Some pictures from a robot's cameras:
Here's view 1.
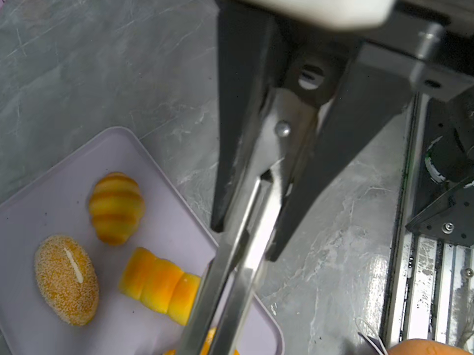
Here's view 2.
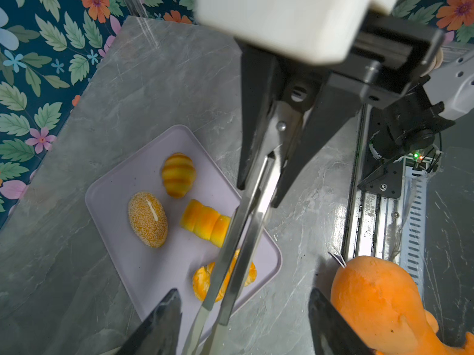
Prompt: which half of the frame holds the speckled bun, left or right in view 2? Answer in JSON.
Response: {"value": "left"}

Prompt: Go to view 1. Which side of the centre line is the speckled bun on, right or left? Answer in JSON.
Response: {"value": "left"}

